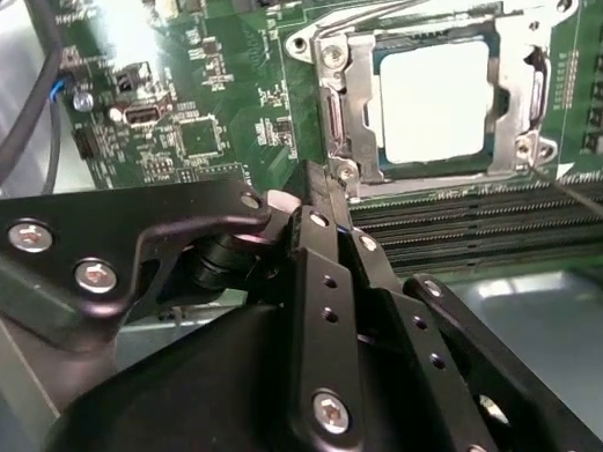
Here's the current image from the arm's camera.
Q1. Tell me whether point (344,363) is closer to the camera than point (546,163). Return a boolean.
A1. true

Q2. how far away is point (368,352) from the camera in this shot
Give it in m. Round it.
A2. 0.10

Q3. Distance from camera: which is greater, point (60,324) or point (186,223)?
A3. point (186,223)

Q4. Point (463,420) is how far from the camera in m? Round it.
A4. 0.08

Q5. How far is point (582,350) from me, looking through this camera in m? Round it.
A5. 0.19

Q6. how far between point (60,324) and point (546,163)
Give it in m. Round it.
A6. 0.19

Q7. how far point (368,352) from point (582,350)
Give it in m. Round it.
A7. 0.14

